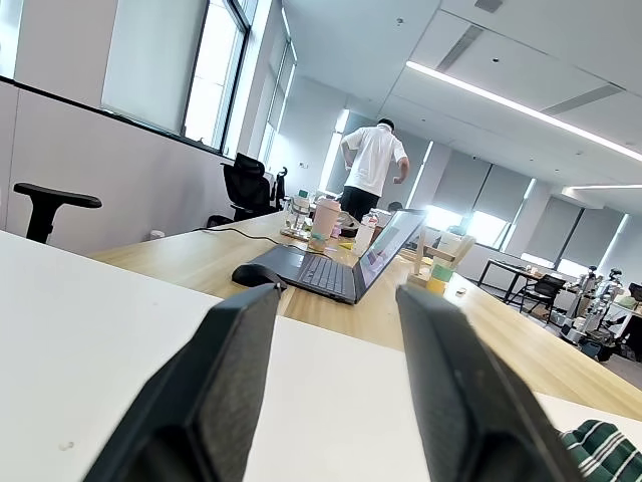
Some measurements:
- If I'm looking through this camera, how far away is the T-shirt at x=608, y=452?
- 10.7 inches
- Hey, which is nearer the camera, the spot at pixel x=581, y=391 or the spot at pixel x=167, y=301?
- The spot at pixel x=167, y=301
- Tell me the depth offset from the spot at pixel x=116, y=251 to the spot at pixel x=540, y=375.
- 3.6 inches
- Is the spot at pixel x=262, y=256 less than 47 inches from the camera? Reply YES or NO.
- YES
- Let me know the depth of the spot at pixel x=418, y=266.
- 39.4 inches
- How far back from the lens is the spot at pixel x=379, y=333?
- 18.6 inches
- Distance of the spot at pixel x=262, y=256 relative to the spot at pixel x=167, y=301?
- 12.2 inches
